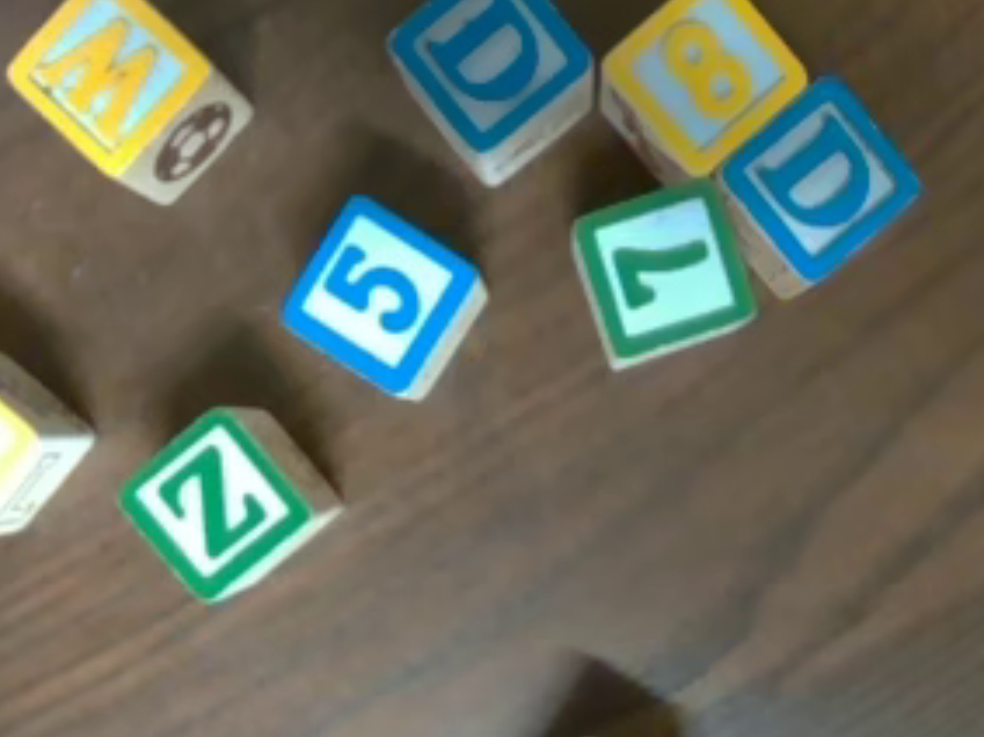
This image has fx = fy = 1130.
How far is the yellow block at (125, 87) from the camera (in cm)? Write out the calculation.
Real size ≈ 3.0 cm
Edges: (53, 19), (166, 126)
Size in the image = sqrt((166 - 53)^2 + (126 - 19)^2) = 156 px
Distance = focal length * real size / size in the image = 1130 * 3.0 / 156 = 21.7 cm
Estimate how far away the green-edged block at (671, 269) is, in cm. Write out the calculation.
Real size ≈ 3.1 cm
Edges: (590, 296), (739, 247)
Size in the image = sqrt((739 - 590)^2 + (296 - 247)^2) = 157 px
Distance = focal length * real size / size in the image = 1130 * 3.1 / 157 = 22.3 cm
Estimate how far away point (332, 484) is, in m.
0.258
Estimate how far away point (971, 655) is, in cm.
26.5
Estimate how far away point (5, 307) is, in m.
0.253
